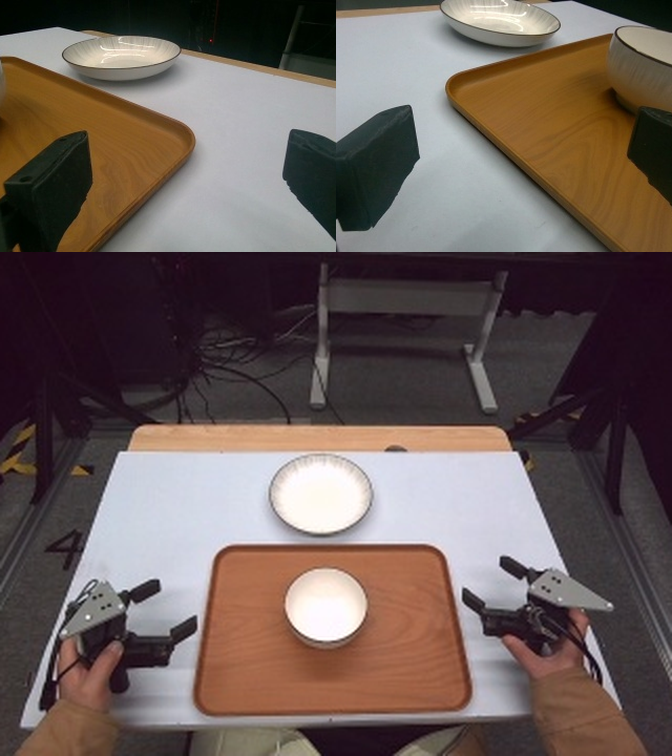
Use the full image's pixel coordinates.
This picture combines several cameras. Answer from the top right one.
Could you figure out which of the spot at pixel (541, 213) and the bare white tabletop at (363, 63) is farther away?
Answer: The bare white tabletop at (363, 63).
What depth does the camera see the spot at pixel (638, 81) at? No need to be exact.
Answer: It's roughly 19cm from the lens.
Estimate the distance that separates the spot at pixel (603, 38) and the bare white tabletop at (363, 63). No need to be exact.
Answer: They're about 36cm apart.
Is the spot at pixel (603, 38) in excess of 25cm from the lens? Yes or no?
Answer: Yes.
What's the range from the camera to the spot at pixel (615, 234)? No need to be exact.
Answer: Depth: 13cm.
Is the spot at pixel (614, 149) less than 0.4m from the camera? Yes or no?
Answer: Yes.
